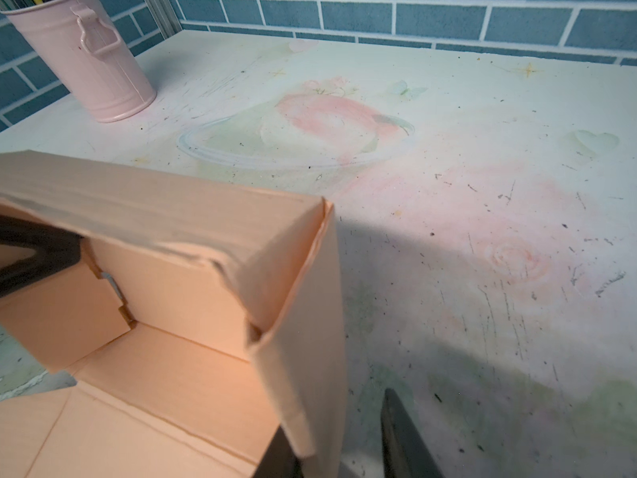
Depth of the spot at (556,135) from the viewer?
A. 25 cm B. 46 cm

A. 25 cm

checking depth order, the spot at (156,139) or the spot at (414,134) nearer the camera?
A. the spot at (414,134) B. the spot at (156,139)

A. the spot at (414,134)

What is the distance between the camera and the spot at (462,125)?
A. 18 cm B. 63 cm C. 28 cm D. 42 cm

C. 28 cm

Estimate how far from the lens the spot at (583,143) is.
A. 23 cm B. 12 cm C. 6 cm

A. 23 cm

